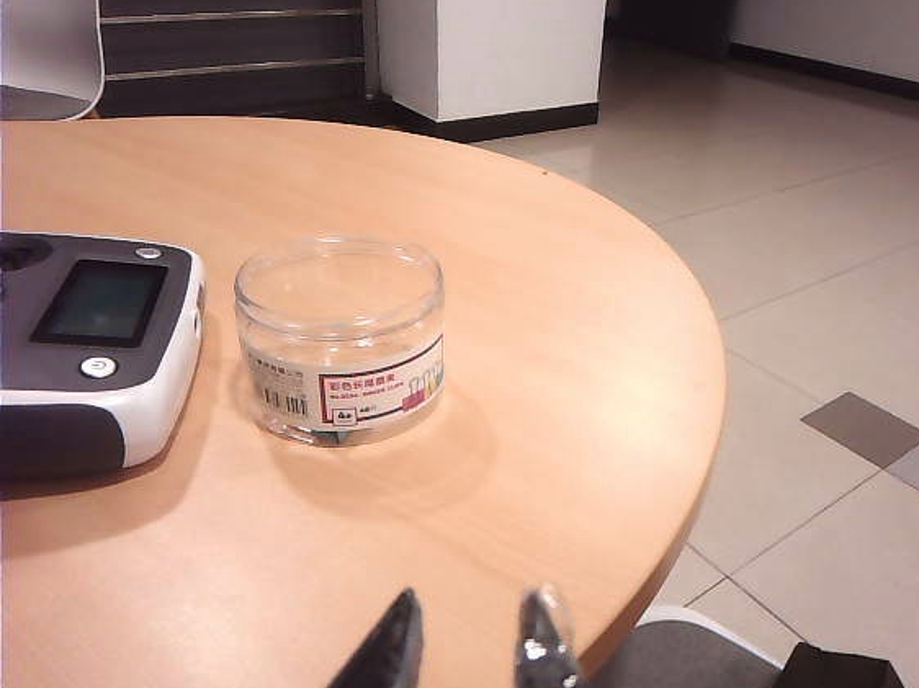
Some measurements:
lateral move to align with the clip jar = 4 inches left
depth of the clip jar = 13 inches
